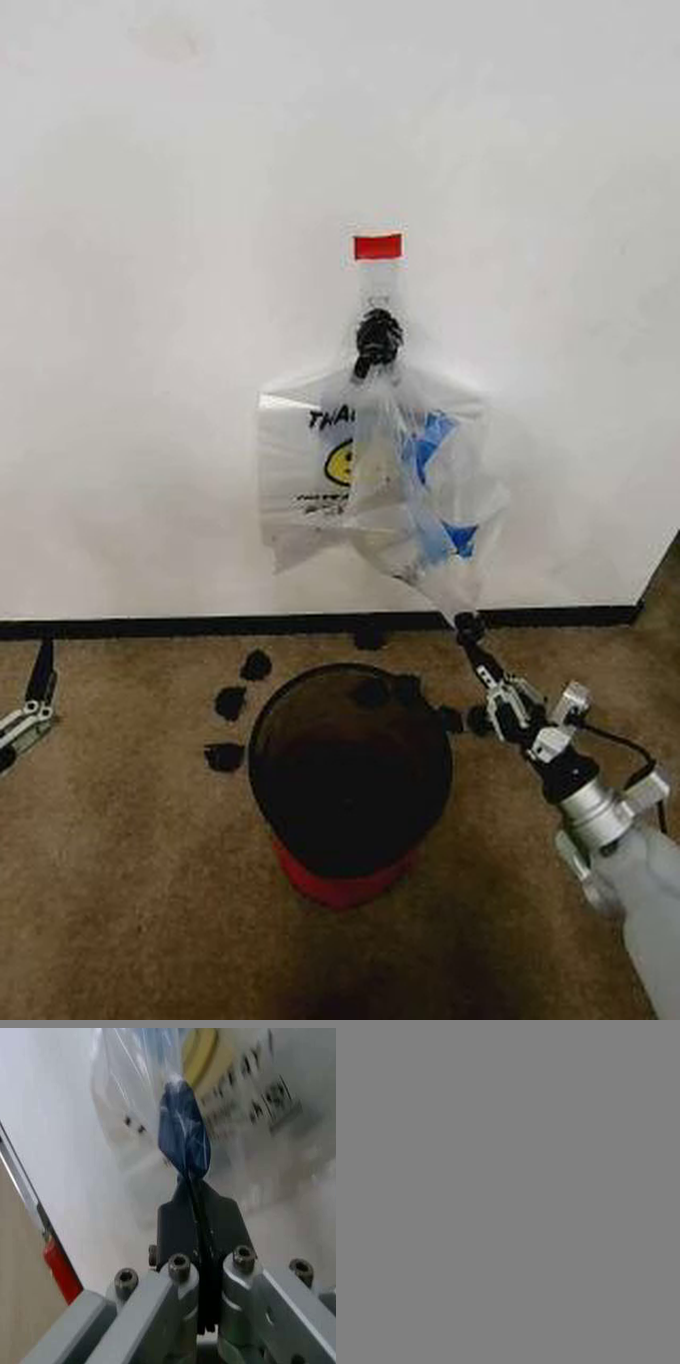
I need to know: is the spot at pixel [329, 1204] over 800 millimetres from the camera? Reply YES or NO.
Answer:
NO
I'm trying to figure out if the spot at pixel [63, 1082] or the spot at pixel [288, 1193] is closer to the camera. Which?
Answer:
The spot at pixel [288, 1193] is closer to the camera.
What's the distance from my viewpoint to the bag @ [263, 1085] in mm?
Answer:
Around 316 millimetres.
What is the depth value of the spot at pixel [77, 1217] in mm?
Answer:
The camera is 784 millimetres from the spot at pixel [77, 1217].
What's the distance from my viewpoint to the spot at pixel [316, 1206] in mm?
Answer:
333 millimetres.
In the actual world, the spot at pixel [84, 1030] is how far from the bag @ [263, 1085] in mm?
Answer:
About 359 millimetres apart.
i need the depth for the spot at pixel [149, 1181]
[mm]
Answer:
It's 521 millimetres away.
